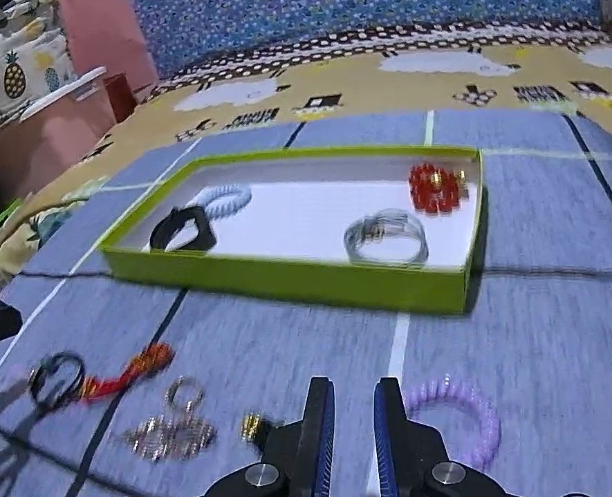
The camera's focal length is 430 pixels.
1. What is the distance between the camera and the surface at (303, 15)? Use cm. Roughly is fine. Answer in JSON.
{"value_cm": 134}
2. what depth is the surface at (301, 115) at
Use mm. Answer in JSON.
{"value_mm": 773}
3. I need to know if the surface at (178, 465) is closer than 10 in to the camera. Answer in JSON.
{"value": true}
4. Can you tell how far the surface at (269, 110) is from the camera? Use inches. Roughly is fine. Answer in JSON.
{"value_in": 33}
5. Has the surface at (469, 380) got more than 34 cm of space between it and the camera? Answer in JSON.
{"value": false}
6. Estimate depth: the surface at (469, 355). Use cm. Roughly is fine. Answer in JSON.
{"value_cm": 20}
